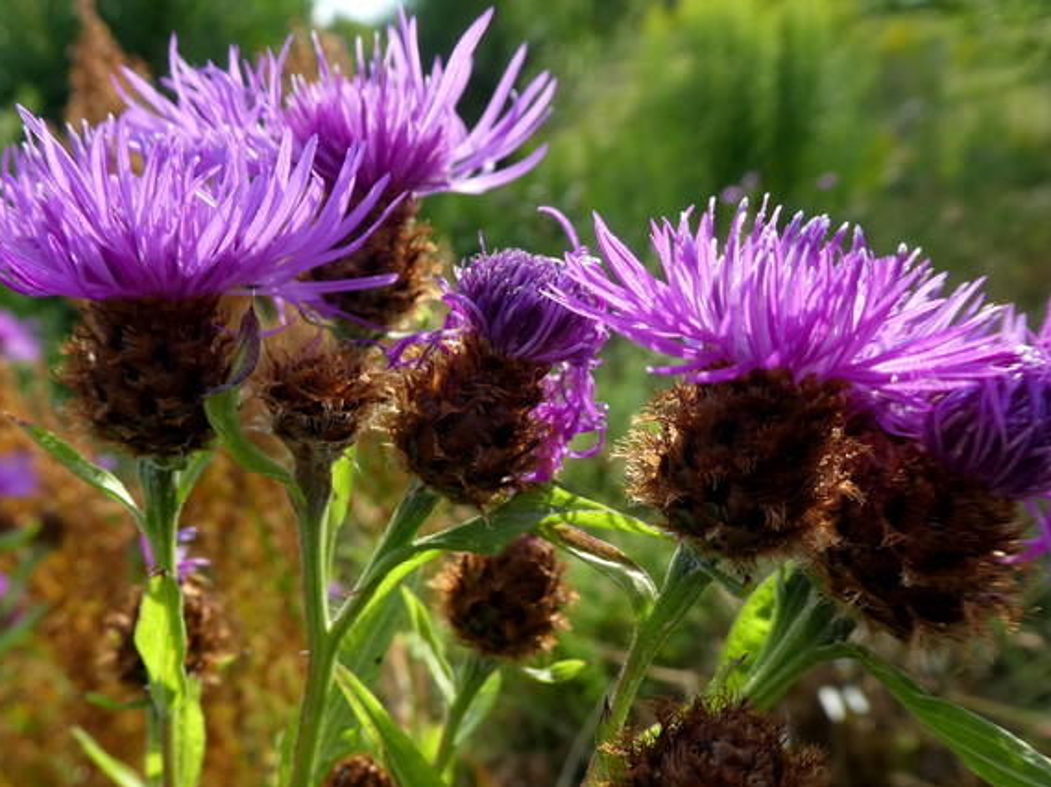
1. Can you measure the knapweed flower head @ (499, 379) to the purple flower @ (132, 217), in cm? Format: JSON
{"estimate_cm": 3.2}
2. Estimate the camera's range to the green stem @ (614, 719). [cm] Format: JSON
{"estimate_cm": 10.9}
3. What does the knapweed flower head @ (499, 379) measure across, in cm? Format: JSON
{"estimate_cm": 1.8}
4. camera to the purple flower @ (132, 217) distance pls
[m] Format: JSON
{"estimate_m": 0.104}
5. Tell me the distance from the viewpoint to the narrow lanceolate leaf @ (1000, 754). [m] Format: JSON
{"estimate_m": 0.104}
